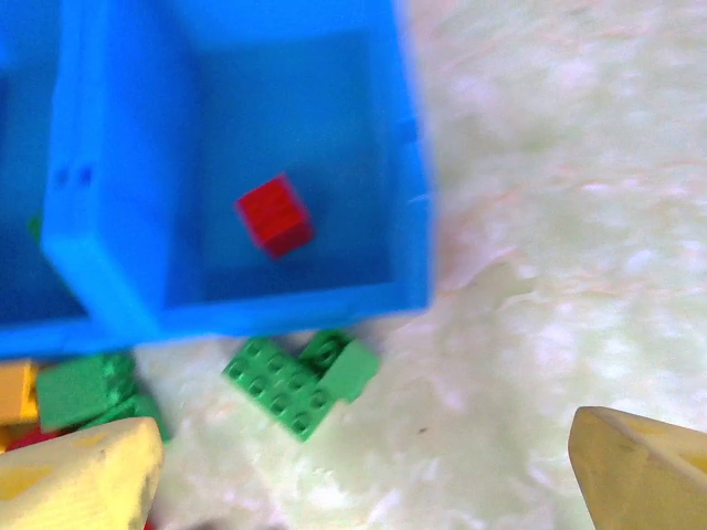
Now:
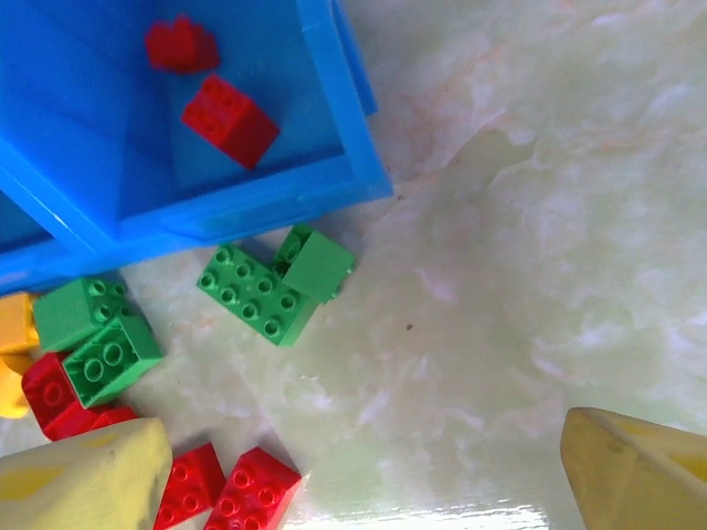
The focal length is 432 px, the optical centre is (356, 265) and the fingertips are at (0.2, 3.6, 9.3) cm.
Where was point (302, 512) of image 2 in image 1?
out of view
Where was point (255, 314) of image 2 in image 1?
[285, 410]
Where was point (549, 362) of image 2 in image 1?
[542, 473]
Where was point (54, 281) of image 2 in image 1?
[66, 354]
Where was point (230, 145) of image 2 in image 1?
[273, 244]
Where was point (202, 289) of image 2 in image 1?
[227, 379]
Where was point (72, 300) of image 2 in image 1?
[85, 377]
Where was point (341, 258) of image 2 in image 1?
[372, 364]
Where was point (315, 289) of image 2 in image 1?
[346, 391]
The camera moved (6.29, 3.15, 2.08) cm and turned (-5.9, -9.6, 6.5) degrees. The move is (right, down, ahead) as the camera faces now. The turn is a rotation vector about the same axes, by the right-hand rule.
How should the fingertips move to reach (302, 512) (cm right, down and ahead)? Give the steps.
Match in image 1: out of view, so can't triangulate
Depth ≈ 23.1 cm
Right of the camera = (x − centre x) × depth ÷ focal length = (302 − 356) × 23.1 ÷ 432 = -2.9 cm
Down from the camera = (y − centre y) × depth ÷ focal length = (512 − 265) × 23.1 ÷ 432 = 13.2 cm
Offset = (right, down, depth) − fingertips = (-2.9, 13.2, 23.1) − (0.2, 3.6, 9.3) = (-3.1, 9.6, 13.8) cm
Is that point where the fingertips would close? no
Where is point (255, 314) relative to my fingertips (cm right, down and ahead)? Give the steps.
Match in image 1: (285, 410)
Lens distortion: small
Without the rotation = (285, 410) rotated by (5.9, 9.6, -6.5) degrees = (373, 364)
Shift in x = 373 − 255 = 118 px
Pixels from centre = 373 − 356 = 17 px
Depth = (focal length × move right − pixels from centre × move ahead) ÷ shift = (432 × 6.29 − 17 × 2.08) ÷ 118 = (2717.28 − 35.36) ÷ 118 = 2681.92 ÷ 118 = 22.7 cm
Right of the camera = (x − centre x) × depth ÷ focal length = (255 − 356) × 22.7 ÷ 432 = -5.3 cm
Down from the camera = (y − centre y) × depth ÷ focal length = (314 − 265) × 22.7 ÷ 432 = 2.6 cm
Offset = (right, down, depth) − fingertips = (-5.3, 2.6, 22.7) − (0.2, 3.6, 9.3) = (-5.5, -1.0, 13.4) cm
Is that point where the fingertips would close? no
